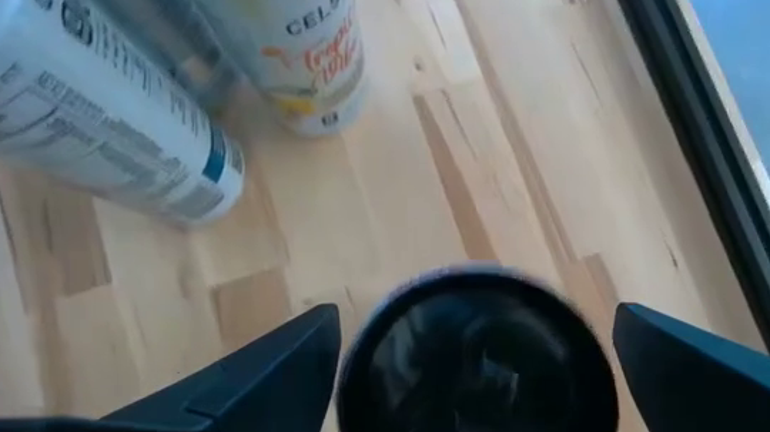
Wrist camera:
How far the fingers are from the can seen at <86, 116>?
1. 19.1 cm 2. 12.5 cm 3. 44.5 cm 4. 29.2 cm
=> 2
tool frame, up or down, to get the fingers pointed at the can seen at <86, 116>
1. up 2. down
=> 1
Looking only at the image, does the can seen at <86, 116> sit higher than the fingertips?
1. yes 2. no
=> 1
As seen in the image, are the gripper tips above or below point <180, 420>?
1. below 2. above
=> 2
